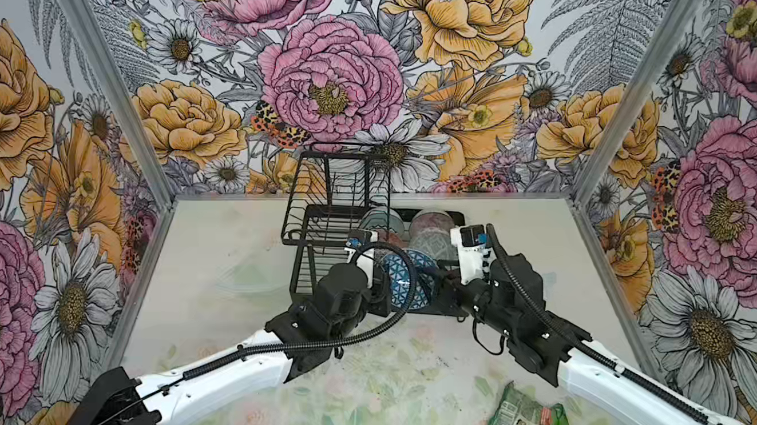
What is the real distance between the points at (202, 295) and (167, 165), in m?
0.404
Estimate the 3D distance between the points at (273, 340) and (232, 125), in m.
0.710
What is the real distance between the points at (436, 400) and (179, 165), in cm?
89.6
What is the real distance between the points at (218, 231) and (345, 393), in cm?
55.9
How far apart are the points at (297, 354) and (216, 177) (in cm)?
80.9
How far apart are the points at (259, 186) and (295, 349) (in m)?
0.781
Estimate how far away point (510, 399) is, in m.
0.846
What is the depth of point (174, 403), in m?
0.450
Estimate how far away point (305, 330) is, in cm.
60.3
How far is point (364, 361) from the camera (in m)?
0.924
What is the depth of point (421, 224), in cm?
112.3
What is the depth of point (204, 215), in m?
1.205
